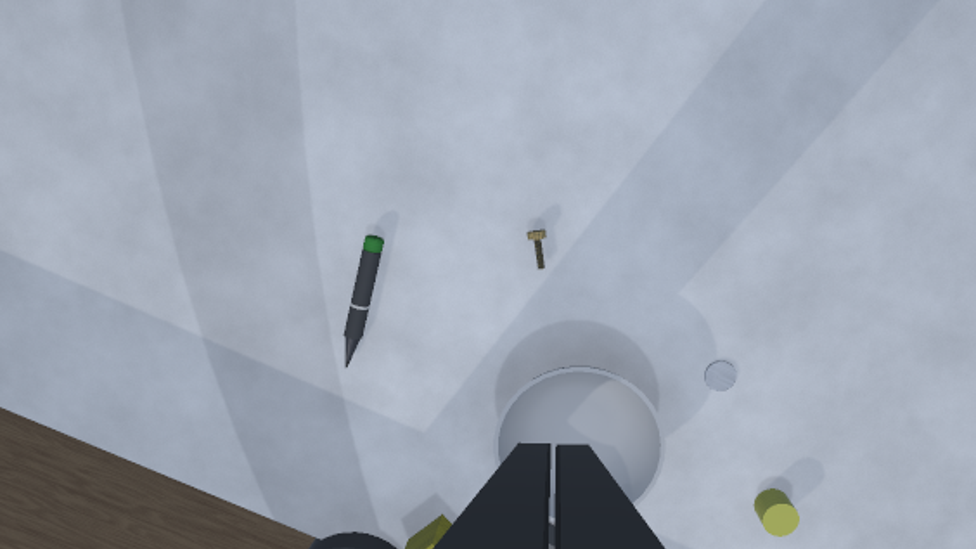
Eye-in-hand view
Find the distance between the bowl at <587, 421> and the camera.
about 39.5 cm
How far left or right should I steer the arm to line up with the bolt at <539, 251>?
1.2 cm to the left
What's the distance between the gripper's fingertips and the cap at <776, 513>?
about 33.4 cm
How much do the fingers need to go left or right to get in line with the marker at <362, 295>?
12.6 cm to the left
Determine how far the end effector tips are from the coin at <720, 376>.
about 29.4 cm
